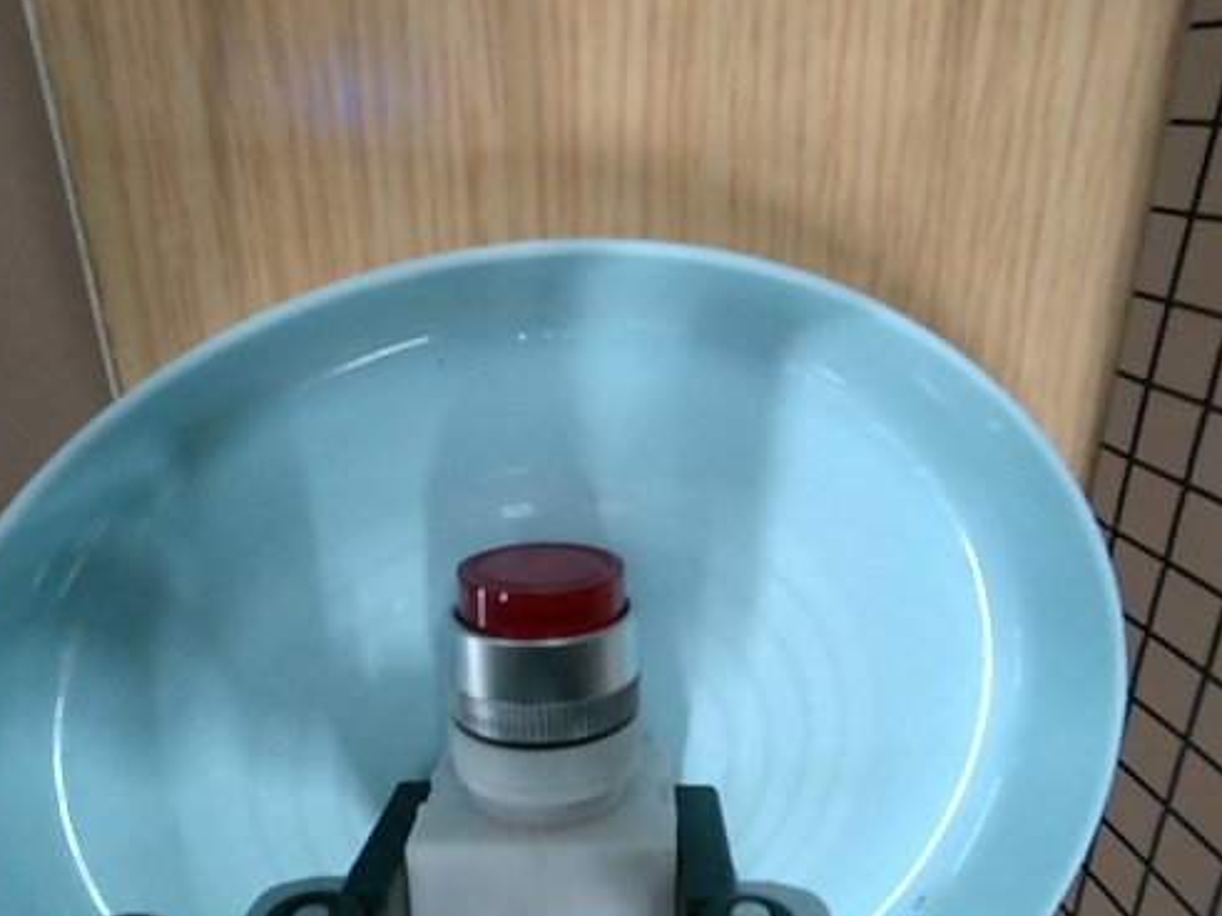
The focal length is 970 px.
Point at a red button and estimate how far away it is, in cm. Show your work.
Location: (526, 591)
Edges: (459, 591), (623, 591)
Size in the image = 623 − 459 = 164 px
True size ≈ 2.2 cm
Distance = focal length × true size / size in the image = 970 × 2.2 / 164 = 13.0 cm
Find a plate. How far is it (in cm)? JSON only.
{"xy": [177, 690], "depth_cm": 14.7}
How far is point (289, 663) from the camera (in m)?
0.151
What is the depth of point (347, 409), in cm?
13.1
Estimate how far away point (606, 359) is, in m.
0.134
